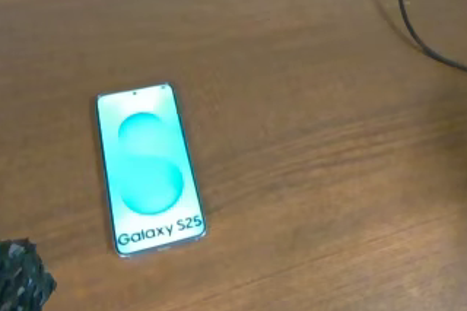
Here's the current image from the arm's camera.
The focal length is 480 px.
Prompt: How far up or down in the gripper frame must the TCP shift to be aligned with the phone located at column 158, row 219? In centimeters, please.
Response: 17.4 down

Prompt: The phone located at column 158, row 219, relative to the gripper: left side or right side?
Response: left

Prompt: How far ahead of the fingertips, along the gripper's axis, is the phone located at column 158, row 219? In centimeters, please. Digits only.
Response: 21.6

